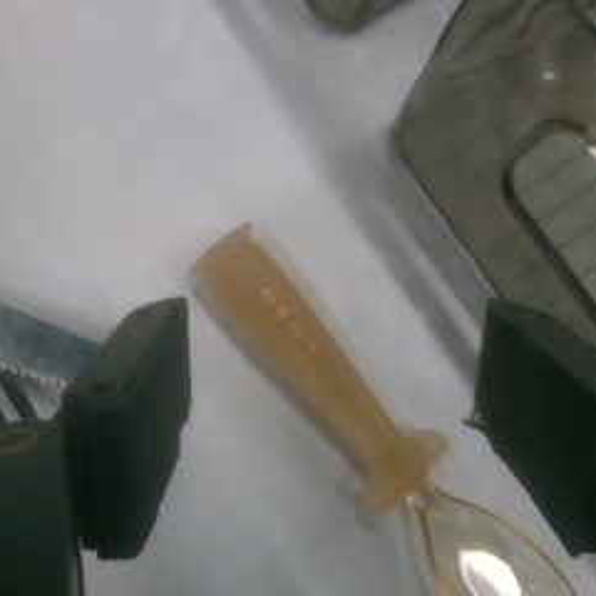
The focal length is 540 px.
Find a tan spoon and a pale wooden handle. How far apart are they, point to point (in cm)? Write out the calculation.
Tan spoon: at (485, 557), depth: about 14.3 cm
Pale wooden handle: at (252, 289), depth: about 14.2 cm
Gap in the image plane: about 9.5 cm
Depth gap = 14.3 - 14.2 = 0.1 cm
Total distance = sqrt(gap in the image plane^2 + depth gap^2) = sqrt(9.5^2 + 0.1^2) = 9.5 cm
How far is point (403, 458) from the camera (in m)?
0.137
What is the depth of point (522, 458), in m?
0.085
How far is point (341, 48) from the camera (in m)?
0.169
